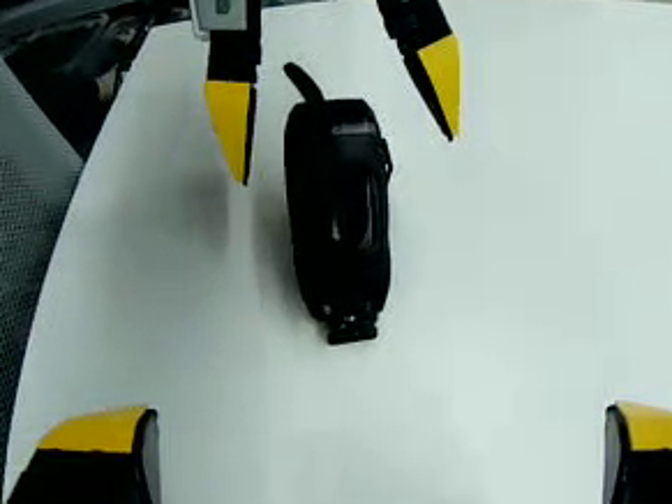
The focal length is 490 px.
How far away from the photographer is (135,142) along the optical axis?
358 mm

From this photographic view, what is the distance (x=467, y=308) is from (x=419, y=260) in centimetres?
4.0

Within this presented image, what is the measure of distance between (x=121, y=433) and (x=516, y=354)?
0.618ft

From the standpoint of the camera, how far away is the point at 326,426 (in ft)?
0.673

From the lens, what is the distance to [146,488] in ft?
0.240

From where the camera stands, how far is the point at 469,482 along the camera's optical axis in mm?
182

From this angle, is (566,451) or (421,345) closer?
(566,451)

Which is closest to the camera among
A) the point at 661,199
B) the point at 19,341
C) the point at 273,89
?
the point at 19,341

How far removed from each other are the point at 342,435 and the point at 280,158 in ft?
0.656

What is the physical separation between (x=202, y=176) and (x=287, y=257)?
0.326ft

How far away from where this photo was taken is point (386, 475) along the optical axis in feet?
0.618

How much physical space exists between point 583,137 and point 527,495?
273 mm

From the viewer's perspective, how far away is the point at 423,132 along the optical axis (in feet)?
1.134

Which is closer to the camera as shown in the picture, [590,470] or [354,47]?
[590,470]

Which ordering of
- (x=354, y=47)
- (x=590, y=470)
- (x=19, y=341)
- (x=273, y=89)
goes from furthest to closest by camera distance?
(x=354, y=47), (x=273, y=89), (x=19, y=341), (x=590, y=470)

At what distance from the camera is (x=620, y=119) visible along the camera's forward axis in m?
0.350

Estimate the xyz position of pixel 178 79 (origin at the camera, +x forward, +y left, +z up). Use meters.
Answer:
(0.428, 0.153, 0.158)

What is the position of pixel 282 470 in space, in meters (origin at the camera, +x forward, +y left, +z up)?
(0.192, 0.024, -0.093)

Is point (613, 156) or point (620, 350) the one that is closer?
point (620, 350)

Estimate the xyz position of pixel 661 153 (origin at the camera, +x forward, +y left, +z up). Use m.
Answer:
(0.318, -0.256, 0.071)

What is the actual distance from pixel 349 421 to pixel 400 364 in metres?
0.037

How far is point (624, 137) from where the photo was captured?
333 millimetres

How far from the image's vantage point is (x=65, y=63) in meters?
1.187
